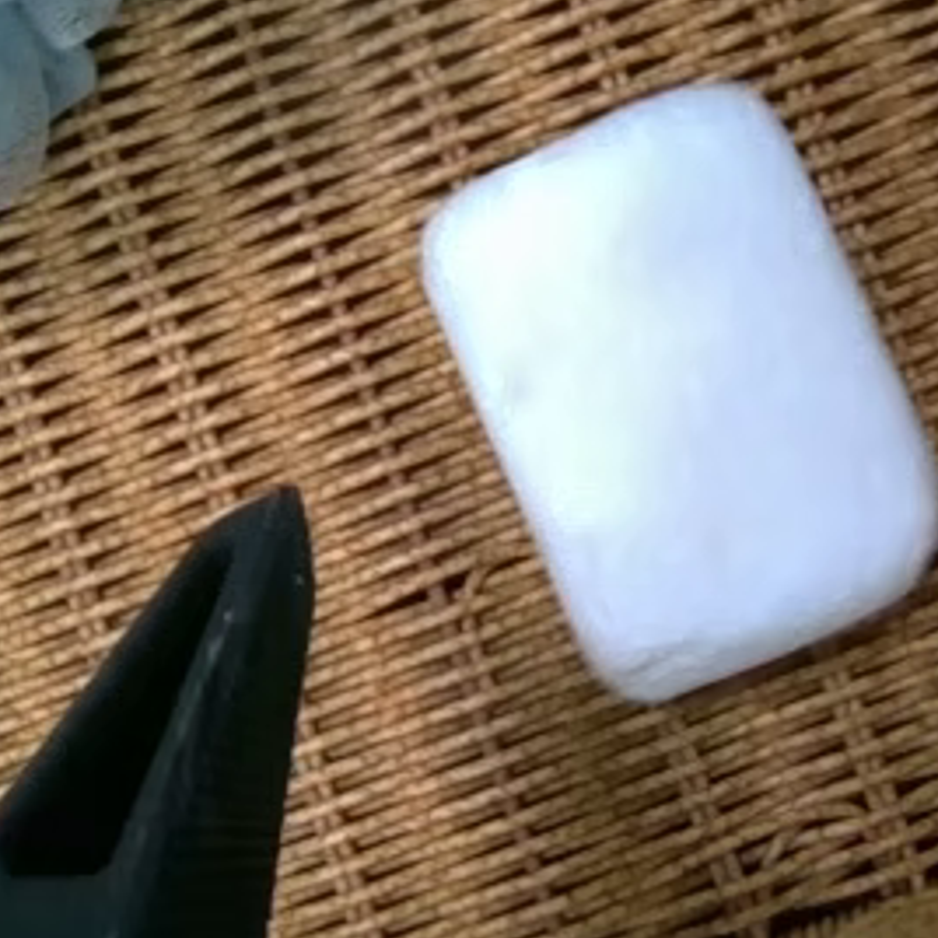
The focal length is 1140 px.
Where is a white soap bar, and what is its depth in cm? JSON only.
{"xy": [677, 379], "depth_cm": 15.8}
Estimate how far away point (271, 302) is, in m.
0.198
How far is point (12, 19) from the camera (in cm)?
16.6
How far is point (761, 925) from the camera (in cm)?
19.2
